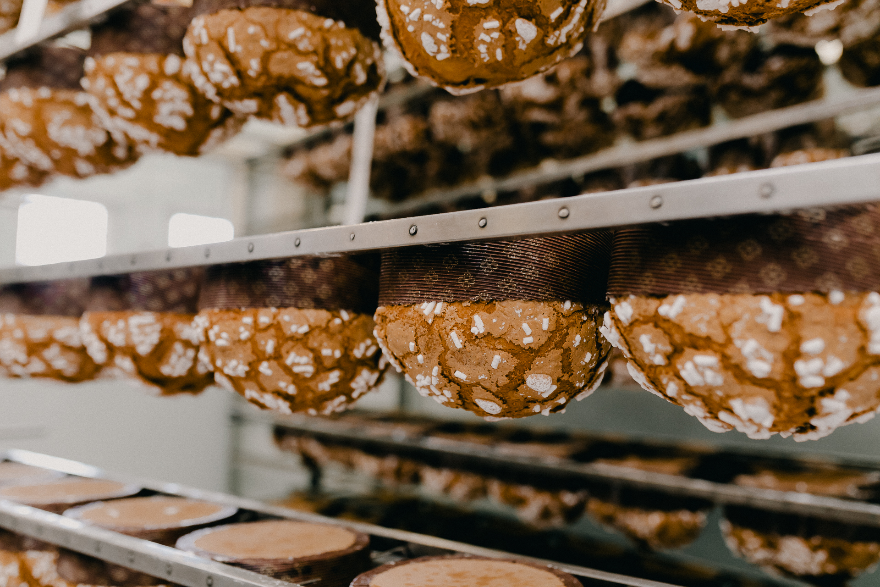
- need width of the blurred panettone @ (x=292, y=333)
Give it in cm. A rough figure will do. Digits only.
= 19
- How far does the cracked brown crust @ (x=496, y=353) sit from the blurred panettone @ (x=292, y=333)? Give it in cm. A rough figure will do. Digits only.
= 23
- Work out whether the cracked brown crust @ (x=496, y=353) or the blurred panettone @ (x=292, y=333) is the more distant one.
= blurred panettone
- Longest side of the cracked brown crust @ (x=496, y=353) — how long? Give it in cm. A rough figure will do. Digits only.
= 19
